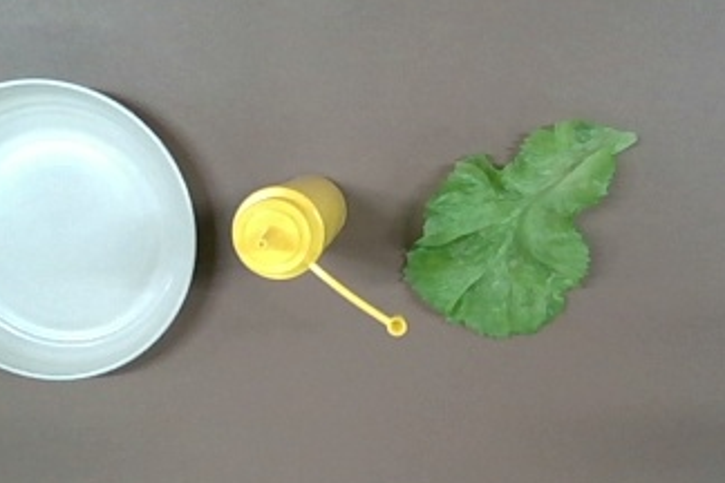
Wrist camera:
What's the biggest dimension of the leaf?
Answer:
14.6 cm end to end.
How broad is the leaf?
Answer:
Around 10.1 cm, I'd say.
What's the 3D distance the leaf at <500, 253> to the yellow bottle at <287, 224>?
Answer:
I'd say 18.8 cm.
